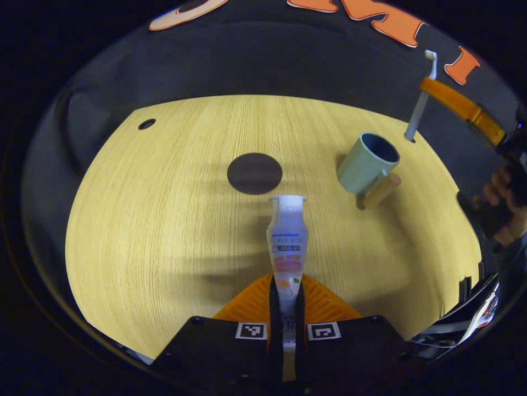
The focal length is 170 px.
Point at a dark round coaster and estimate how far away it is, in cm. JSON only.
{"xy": [254, 174], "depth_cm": 26.8}
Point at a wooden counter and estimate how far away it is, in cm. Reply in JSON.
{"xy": [155, 231], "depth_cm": 18.7}
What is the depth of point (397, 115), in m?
0.548
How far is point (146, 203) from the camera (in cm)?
20.3
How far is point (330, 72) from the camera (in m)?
0.381
